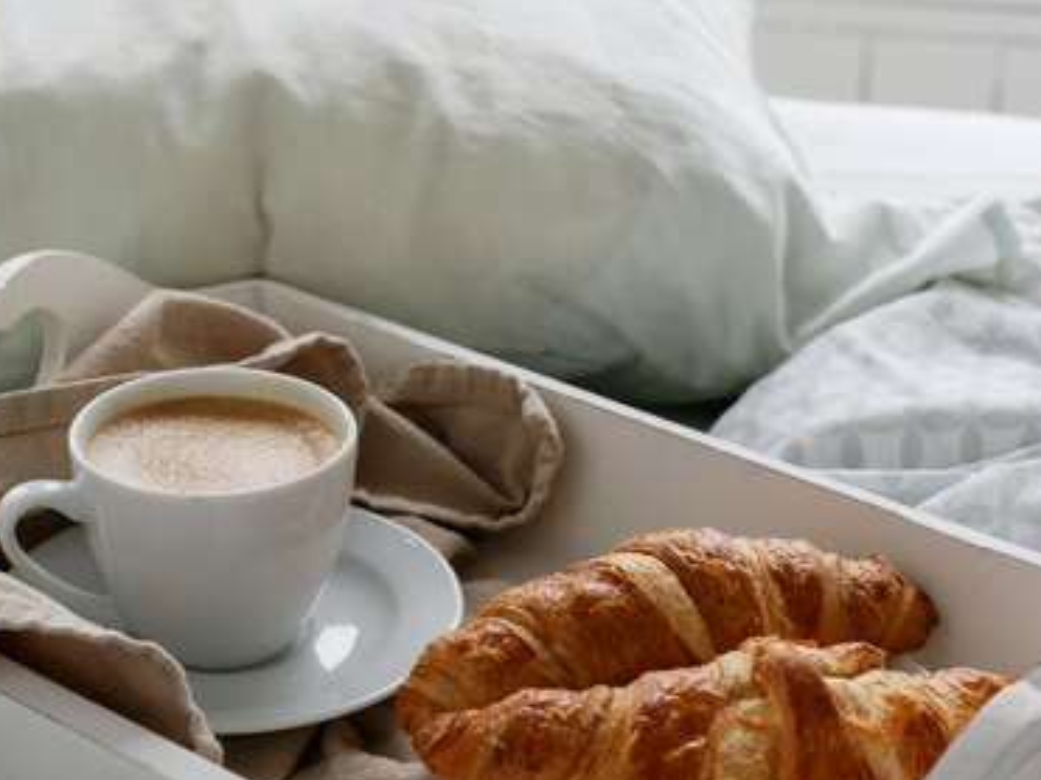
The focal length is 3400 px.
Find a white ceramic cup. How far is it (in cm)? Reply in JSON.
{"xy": [197, 537], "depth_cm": 103.4}
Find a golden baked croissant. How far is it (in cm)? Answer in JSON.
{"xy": [719, 756], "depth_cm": 94.9}
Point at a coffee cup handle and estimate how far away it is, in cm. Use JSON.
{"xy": [37, 570], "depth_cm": 107.4}
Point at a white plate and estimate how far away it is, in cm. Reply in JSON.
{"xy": [338, 635], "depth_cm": 109.3}
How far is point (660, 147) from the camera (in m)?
1.277
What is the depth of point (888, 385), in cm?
122.6
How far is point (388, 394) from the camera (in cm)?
119.8
